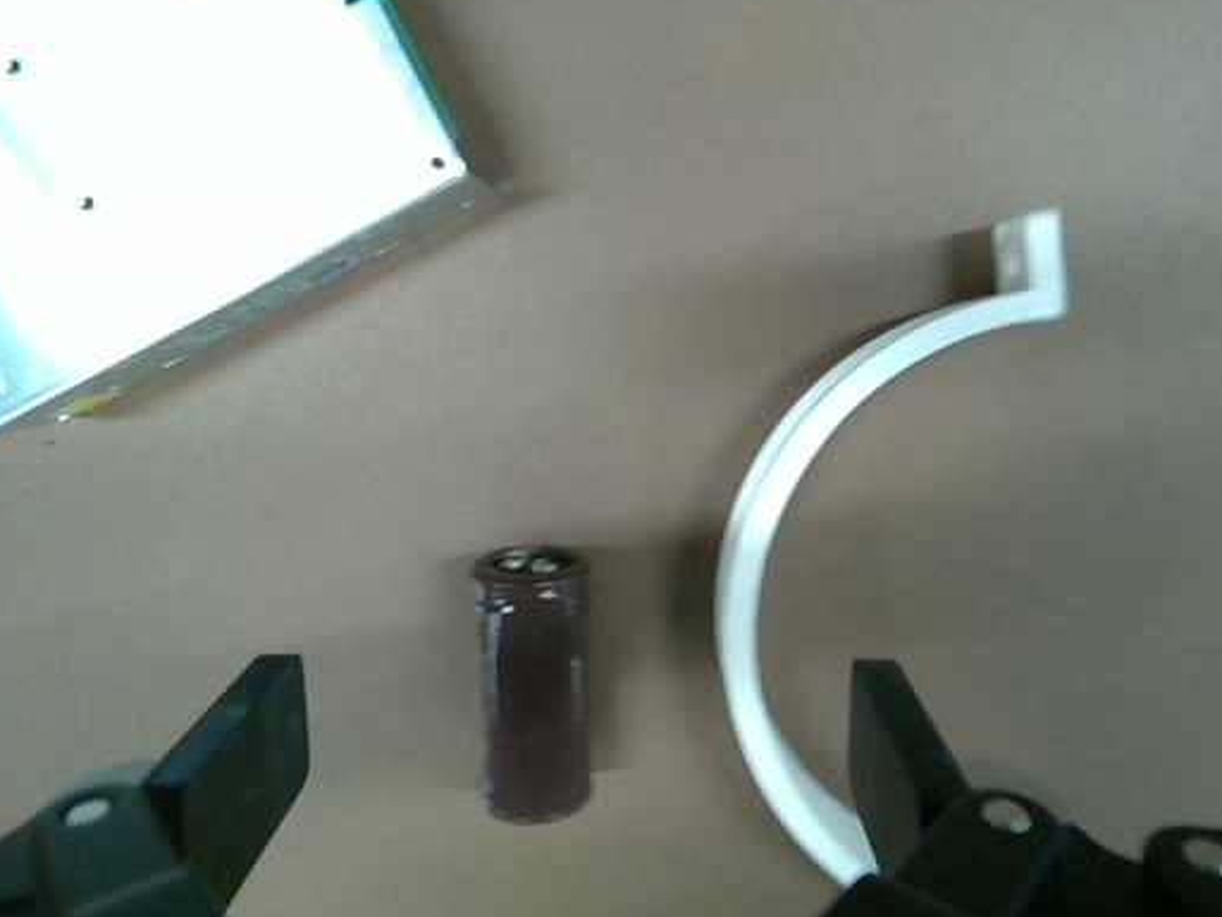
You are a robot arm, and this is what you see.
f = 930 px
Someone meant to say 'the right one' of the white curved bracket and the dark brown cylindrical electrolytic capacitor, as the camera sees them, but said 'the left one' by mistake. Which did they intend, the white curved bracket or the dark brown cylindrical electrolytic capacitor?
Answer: The white curved bracket.
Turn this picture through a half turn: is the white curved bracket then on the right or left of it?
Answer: Left.
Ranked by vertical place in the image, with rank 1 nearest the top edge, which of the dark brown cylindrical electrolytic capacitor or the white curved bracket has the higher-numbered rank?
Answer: The white curved bracket.
